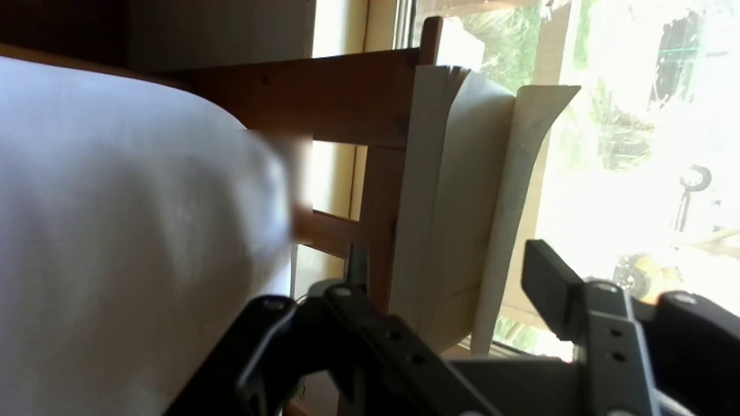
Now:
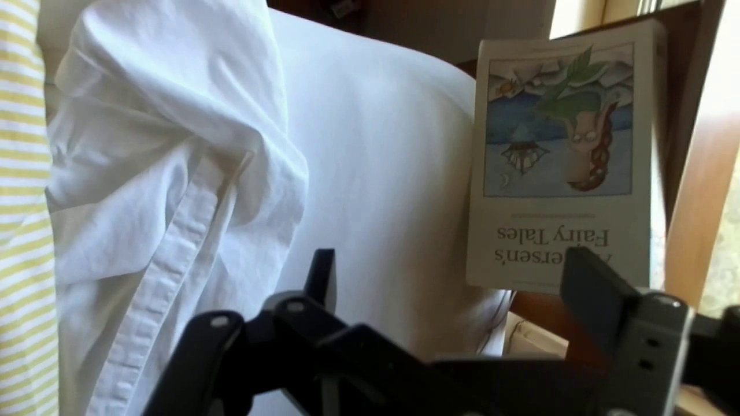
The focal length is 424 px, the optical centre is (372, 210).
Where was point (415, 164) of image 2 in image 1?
[132, 233]
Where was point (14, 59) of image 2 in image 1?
out of view
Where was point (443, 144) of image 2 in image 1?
[171, 200]
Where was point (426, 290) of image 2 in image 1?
[174, 365]
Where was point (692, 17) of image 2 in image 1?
[412, 63]
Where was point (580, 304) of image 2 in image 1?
on the gripper
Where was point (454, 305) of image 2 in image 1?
hidden
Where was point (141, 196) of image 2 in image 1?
out of view
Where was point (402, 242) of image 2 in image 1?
[129, 325]
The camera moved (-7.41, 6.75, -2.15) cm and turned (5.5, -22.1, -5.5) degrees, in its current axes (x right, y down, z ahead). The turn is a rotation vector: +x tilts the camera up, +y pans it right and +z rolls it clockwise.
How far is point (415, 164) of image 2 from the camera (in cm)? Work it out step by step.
Same point in image 1: (132, 233)
Lens distortion: small
Corrected for the turn = (132, 233) rotated by (-5.5, 22.1, 5.5) degrees = (313, 256)
Parallax in x = 313 - 415 = -102 px
Pixels from centre = 313 - 372 = -59 px
Depth = (focal length * move right - pixels from centre * move ahead) / parallax = (424 * (-7.41) - (-59) * (-2.15)) / (-102) = (-3141.84 - 126.85) / (-102) = -3268.69 / (-102) = 32.0 cm
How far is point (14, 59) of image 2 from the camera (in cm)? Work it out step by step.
Same point in image 1: out of view, so can't triangulate
Estimated depth: about 17.3 cm
